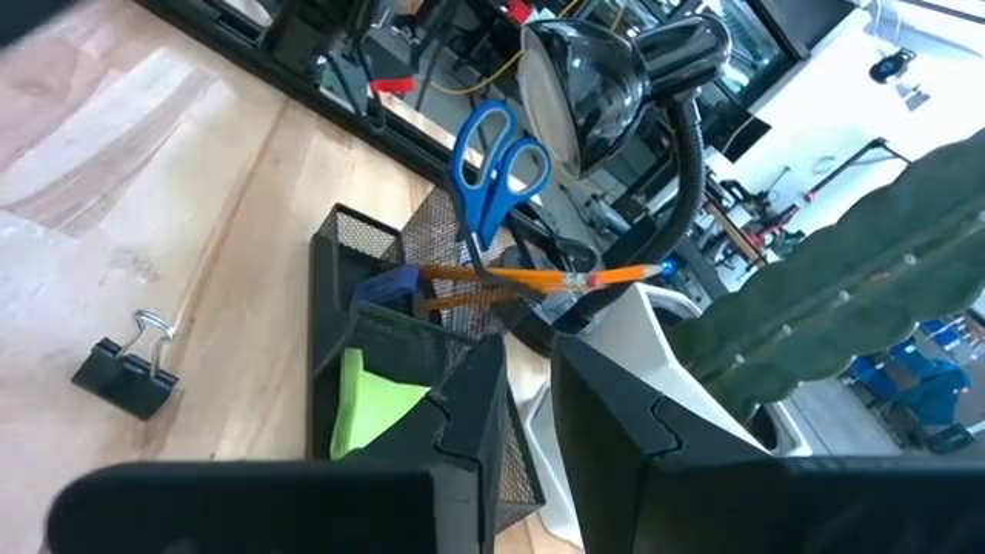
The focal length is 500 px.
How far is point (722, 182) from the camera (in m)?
3.81
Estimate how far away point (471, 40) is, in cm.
390.5
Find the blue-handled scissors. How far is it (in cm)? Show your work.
Position in the image: (487, 197)
Edges: (456, 138), (520, 202)
Apparent size = sqrt((520 - 456)**2 + (202 - 138)**2) = 91 px
Actual size ~ 6.3 cm
Distance from the camera = focal length * actual size / apparent size = 500 * 6.3 / 91 = 34.6 cm
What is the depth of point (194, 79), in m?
0.40
